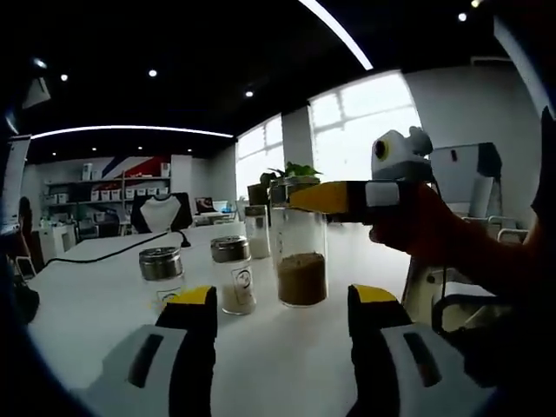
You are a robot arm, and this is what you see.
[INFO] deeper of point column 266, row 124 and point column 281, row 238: point column 266, row 124
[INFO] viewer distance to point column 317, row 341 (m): 0.130
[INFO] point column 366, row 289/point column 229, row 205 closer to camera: point column 366, row 289
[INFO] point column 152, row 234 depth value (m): 0.866
